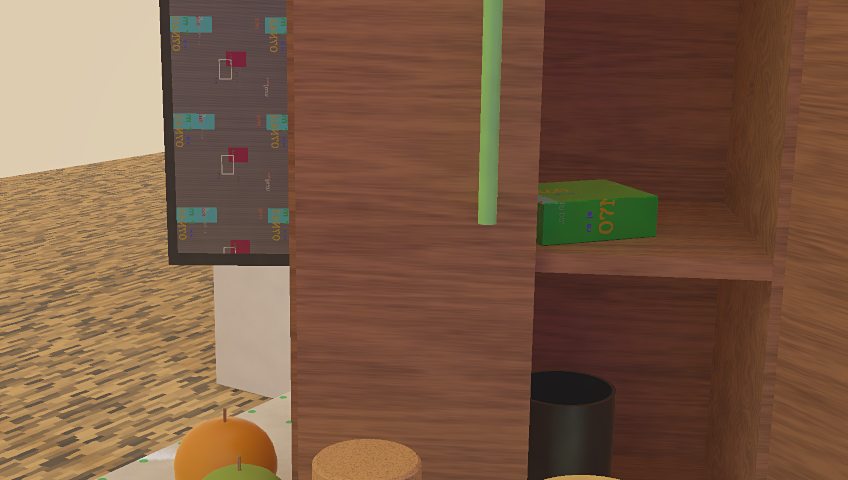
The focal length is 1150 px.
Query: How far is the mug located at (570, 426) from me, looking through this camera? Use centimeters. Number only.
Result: 80.8
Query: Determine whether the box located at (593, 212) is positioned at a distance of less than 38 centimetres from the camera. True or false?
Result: False.
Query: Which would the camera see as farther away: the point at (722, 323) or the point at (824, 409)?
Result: point at (722, 323)
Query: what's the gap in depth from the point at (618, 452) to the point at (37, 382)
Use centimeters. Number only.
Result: 206.5
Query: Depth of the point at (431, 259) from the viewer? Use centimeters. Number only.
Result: 70.7
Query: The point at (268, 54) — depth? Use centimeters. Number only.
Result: 101.6
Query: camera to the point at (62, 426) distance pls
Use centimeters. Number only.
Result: 271.7
